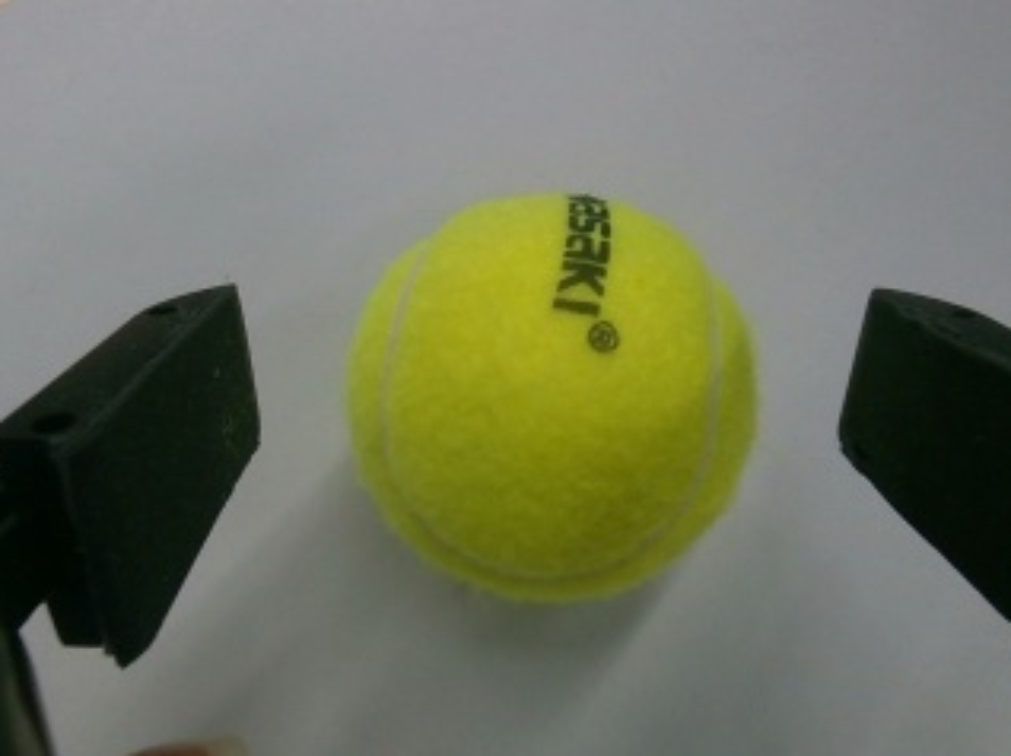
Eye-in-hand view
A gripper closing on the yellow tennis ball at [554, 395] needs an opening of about 6.1 cm.
